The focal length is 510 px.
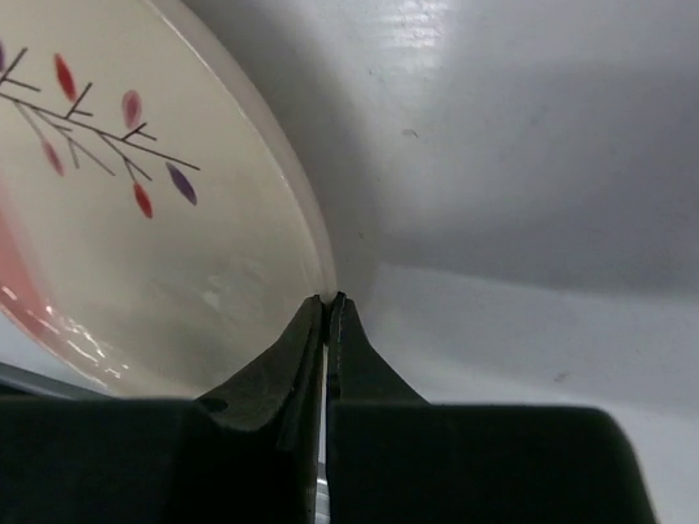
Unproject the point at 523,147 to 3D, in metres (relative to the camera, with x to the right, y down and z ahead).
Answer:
(0.042, -0.028, 0.124)

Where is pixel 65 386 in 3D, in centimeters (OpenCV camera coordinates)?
(-18.8, 8.2, 33.7)

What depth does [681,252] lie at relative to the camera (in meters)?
0.13

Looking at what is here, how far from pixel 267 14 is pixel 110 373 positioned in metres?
0.20

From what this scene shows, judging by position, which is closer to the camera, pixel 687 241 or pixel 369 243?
pixel 687 241

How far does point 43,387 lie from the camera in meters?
0.34

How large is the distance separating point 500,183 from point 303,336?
65 mm

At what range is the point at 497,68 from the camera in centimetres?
11.4

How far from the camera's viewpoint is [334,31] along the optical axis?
0.12 m

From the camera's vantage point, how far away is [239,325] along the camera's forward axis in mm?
197

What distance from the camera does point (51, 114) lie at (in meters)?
0.16

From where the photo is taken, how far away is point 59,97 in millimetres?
157

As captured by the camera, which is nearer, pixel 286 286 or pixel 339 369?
pixel 339 369

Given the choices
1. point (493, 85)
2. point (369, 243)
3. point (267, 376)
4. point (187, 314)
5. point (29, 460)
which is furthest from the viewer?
point (187, 314)

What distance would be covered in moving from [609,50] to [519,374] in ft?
0.36

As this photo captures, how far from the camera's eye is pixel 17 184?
194 millimetres

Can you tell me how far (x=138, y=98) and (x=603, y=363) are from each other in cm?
16.1

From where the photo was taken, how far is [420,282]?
0.542 feet

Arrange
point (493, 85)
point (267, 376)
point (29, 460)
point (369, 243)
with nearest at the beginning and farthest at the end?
1. point (29, 460)
2. point (267, 376)
3. point (493, 85)
4. point (369, 243)

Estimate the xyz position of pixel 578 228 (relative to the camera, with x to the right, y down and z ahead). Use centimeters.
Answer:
(6.0, -0.9, 13.3)

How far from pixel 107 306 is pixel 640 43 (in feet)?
0.72

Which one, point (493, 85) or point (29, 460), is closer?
point (29, 460)

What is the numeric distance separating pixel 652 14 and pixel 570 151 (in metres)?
0.03
